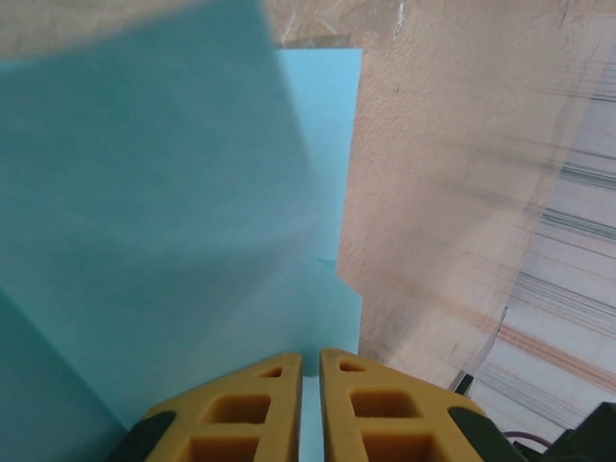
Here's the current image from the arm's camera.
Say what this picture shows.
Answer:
A yellow gripper is seen up close over blue-green, paper-like sheets lying on a tan surface, with a striped white material off to the right.
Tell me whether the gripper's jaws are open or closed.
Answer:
The gripper is nearly closed, with only a narrow gap between its two jaws.
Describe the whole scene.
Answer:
Thin blue-green sheets that look like paper cover much of the left side, partly overlapping and folded, on a tan surface. A two-jawed yellow gripper with dark parts at its sides reaches in from the bottom edge. On the right, a white material with dark and orange stripes is visible beyond a clear-looking edge.
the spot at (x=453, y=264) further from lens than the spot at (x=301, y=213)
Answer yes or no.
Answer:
yes
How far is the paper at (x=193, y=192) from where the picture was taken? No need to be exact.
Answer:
about 57 millimetres
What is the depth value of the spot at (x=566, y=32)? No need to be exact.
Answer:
about 222 millimetres
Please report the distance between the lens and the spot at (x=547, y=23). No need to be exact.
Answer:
about 181 millimetres
